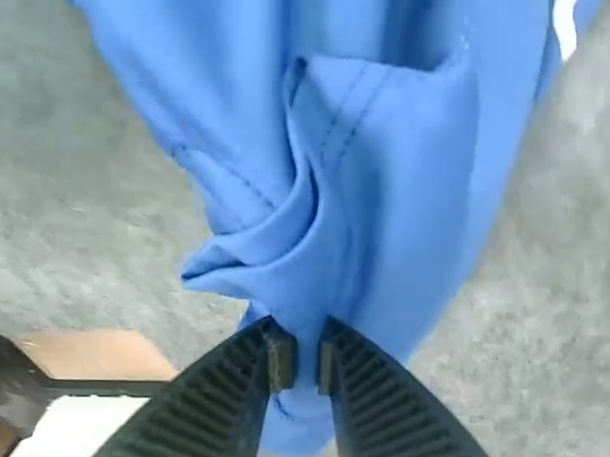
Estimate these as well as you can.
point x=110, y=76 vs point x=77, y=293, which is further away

Point x=77, y=293.

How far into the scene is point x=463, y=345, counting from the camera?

23 centimetres.

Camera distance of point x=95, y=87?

20 centimetres.

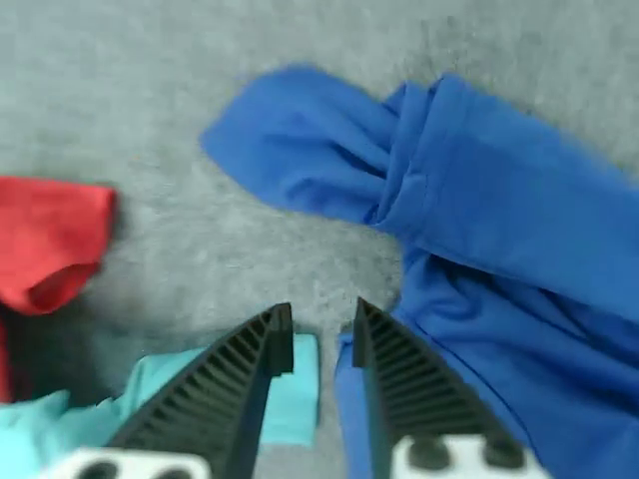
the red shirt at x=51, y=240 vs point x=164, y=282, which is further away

Point x=164, y=282.

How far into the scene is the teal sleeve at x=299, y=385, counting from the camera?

24 centimetres.

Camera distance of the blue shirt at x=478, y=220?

22 centimetres.

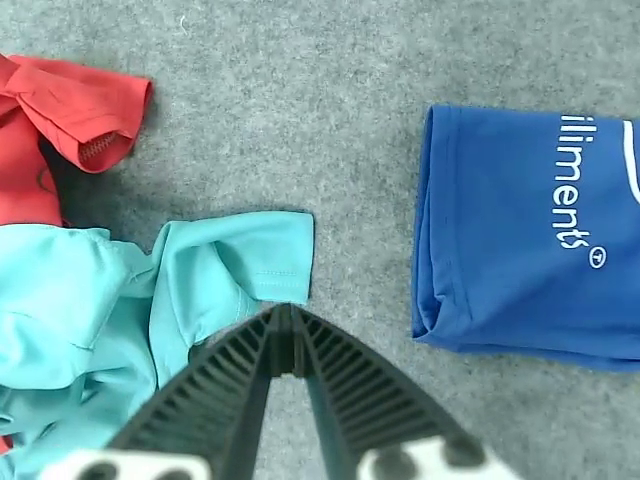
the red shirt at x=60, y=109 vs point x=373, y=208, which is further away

Point x=373, y=208.

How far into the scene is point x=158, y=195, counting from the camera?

29 centimetres.

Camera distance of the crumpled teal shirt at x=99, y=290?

21 centimetres.

